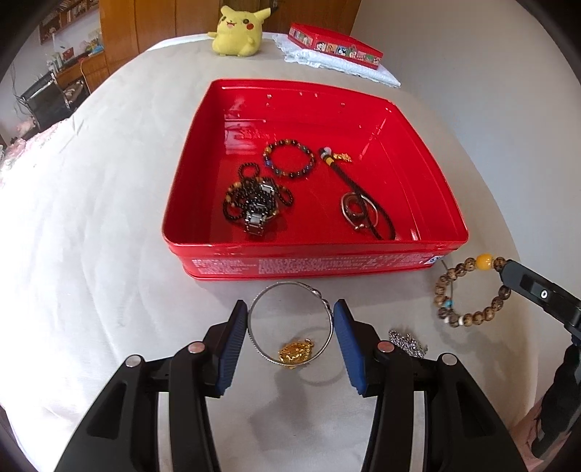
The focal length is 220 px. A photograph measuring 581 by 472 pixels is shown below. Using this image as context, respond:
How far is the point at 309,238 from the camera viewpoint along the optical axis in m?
0.206

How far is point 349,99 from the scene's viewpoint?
0.248 metres

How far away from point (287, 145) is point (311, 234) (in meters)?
0.126

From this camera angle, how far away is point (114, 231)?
17.2 centimetres

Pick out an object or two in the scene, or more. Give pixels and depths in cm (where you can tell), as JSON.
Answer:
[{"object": "wooden bead bracelet", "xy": [468, 290]}, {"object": "small silver chain", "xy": [406, 343]}, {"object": "gold pendant", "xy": [294, 354], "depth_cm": 15.4}, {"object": "thin silver bangle", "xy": [290, 286]}, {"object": "yellow plush toy", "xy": [238, 31]}, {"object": "flat red lid", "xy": [334, 45]}]

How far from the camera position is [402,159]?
0.252 m

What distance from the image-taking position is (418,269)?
20.8 centimetres

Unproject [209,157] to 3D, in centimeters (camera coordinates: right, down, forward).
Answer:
(-8.9, -9.9, 22.1)

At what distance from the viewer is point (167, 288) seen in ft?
0.532

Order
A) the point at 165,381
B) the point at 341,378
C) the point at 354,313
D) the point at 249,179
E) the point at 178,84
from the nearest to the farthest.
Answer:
1. the point at 165,381
2. the point at 341,378
3. the point at 354,313
4. the point at 249,179
5. the point at 178,84

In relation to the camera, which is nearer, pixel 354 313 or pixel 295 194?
pixel 354 313

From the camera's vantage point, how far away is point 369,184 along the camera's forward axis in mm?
251

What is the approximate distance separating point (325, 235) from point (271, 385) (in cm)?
14.1

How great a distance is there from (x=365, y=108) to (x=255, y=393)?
1.169 feet

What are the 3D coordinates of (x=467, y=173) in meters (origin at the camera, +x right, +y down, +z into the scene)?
(0.378, -0.156, 0.345)

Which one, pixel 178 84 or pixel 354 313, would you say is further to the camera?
pixel 178 84

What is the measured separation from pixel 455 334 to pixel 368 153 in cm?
26.0

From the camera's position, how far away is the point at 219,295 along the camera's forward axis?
169 millimetres
